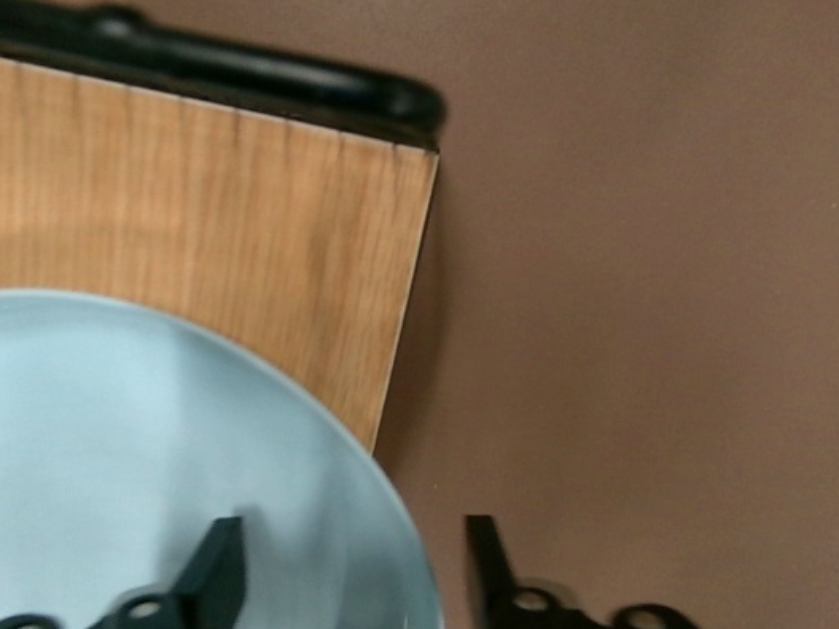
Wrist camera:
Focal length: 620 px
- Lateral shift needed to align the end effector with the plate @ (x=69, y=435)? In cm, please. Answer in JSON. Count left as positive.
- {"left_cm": 7.3}
